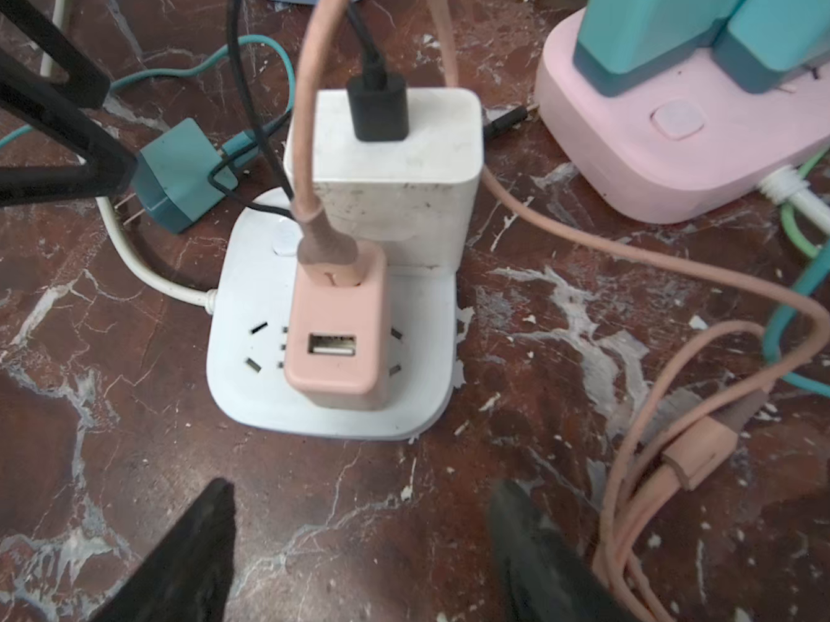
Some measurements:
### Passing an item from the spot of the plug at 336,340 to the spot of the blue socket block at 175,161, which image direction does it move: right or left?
left

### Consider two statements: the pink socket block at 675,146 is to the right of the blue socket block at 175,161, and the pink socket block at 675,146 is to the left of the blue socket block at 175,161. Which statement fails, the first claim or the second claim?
the second claim

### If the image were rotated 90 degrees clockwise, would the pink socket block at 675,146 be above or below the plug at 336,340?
below

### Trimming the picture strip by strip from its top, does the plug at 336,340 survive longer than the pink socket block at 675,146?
yes

